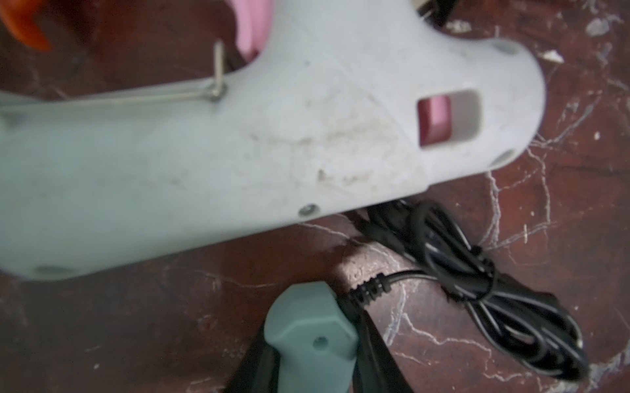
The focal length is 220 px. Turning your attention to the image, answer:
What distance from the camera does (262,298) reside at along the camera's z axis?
0.096 metres

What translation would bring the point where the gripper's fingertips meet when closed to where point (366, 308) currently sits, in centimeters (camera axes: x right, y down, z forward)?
(2.4, -0.1, 0.8)

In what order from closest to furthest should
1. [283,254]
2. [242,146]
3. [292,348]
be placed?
[242,146], [292,348], [283,254]

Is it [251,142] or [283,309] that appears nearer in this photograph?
[251,142]

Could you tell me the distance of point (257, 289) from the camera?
0.311 ft

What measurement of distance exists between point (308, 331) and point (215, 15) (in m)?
0.109

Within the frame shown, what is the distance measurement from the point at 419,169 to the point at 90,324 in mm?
131

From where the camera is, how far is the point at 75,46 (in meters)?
0.074

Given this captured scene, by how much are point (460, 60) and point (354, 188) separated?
0.041 metres

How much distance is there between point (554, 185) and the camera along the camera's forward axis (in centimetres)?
11.2

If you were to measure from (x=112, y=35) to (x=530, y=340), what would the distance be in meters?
0.203

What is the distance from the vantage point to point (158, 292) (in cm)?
8.9

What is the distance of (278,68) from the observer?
0.049 metres

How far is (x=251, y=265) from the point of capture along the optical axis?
9.3cm

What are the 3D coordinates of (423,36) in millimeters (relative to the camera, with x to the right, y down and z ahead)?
(27, -37, 55)

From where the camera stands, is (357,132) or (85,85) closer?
(357,132)

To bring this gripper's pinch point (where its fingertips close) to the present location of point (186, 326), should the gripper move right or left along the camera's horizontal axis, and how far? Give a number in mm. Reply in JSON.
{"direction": "left", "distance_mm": 54}

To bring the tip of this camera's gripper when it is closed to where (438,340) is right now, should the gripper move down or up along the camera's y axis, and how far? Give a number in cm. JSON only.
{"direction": "down", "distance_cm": 1.9}

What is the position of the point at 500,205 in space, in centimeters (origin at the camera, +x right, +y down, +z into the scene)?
(9.1, 0.5, 10.8)

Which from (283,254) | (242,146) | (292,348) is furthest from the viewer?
(283,254)

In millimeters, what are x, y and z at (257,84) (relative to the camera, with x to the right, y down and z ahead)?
(-12, -23, 48)

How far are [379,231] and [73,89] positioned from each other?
121 millimetres

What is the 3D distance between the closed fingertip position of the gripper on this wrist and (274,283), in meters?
0.023

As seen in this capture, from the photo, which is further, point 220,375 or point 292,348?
point 220,375

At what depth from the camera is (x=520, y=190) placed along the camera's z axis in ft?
0.358

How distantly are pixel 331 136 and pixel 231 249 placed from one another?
0.214 ft

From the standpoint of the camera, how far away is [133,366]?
0.091 m
